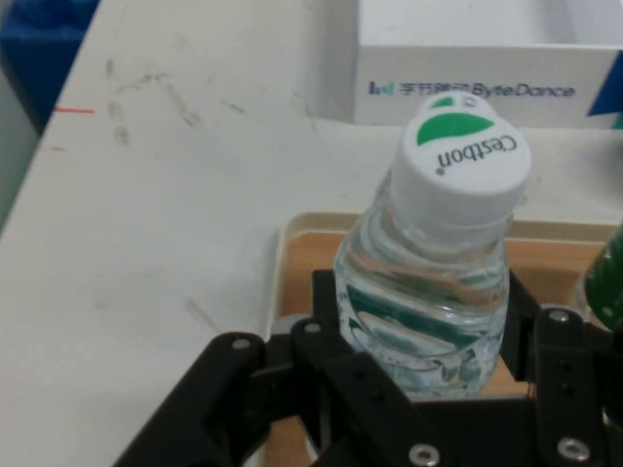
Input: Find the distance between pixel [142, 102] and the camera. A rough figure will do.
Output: 504 millimetres.
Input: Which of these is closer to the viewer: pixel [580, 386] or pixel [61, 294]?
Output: Pixel [580, 386].
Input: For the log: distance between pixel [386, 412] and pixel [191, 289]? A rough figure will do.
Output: 316 millimetres.
